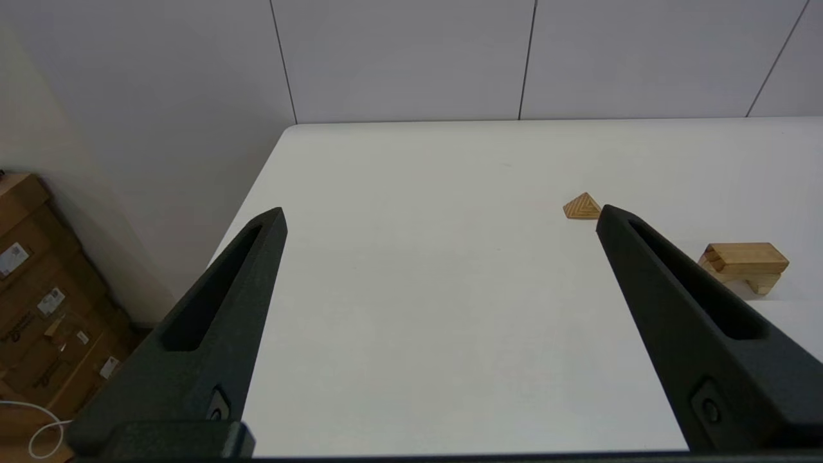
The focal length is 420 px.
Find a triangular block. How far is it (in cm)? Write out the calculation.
Location: (581, 207)
Endpoints: (569, 219), (596, 202)
Apparent size = sqrt((596 - 569)**2 + (219 - 202)**2) = 32 px
True size ~ 3.8 cm
Distance from the camera = focal length * true size / apparent size = 420 * 3.8 / 32 = 49.9 cm
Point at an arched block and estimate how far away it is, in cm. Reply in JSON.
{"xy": [762, 285], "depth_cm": 40.2}
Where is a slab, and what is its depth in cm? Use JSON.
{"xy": [746, 256], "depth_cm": 39.3}
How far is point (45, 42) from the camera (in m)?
0.667
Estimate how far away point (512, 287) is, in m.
0.431
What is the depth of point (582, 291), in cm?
42.5
